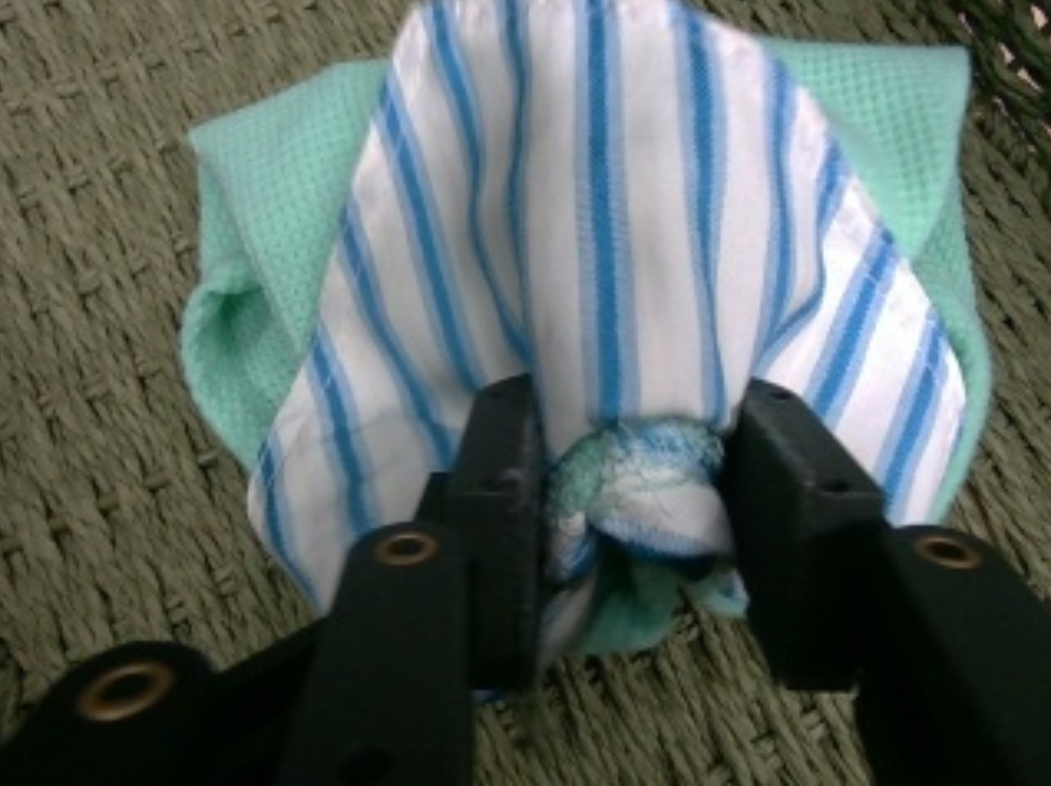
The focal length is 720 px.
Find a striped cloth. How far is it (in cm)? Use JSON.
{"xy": [613, 236], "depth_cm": 9.1}
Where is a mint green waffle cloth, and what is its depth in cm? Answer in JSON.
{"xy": [279, 150], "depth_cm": 12.8}
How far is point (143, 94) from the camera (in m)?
0.174
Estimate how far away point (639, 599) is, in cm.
9.8
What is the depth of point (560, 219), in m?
0.091
